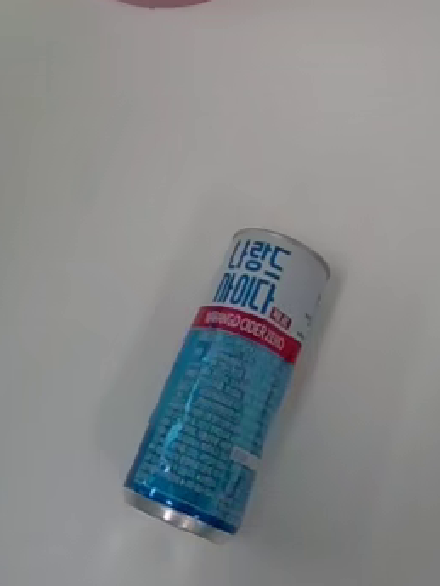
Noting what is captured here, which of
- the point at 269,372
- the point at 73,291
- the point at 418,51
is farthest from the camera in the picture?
the point at 418,51

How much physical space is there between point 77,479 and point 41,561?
38 mm

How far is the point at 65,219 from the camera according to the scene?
381 mm

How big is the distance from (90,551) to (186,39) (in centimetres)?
30.1

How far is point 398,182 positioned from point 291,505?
184mm

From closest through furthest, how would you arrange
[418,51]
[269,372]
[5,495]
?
1. [269,372]
2. [5,495]
3. [418,51]

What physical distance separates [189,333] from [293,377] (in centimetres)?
6.2

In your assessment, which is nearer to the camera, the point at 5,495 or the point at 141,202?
the point at 5,495

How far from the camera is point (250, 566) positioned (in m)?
0.32

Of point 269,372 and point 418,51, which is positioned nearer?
point 269,372

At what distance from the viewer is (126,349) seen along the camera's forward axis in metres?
0.35

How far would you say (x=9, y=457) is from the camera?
0.34 meters

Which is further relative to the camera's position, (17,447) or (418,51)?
(418,51)

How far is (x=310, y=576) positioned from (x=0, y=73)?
339mm

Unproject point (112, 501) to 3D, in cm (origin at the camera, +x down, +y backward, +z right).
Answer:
(9.8, -33.0, -5.0)

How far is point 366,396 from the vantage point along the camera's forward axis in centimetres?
34.1

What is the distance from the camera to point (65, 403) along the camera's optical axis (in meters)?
0.35

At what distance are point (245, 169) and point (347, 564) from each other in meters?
0.21

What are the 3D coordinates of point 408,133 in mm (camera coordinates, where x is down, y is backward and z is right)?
(-96, -390, 113)

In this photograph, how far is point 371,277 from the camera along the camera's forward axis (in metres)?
0.36

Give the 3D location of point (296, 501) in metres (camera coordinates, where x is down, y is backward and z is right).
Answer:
(0.097, -0.326, 0.036)

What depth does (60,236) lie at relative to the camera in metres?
0.38

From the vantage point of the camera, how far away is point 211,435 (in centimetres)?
28.8
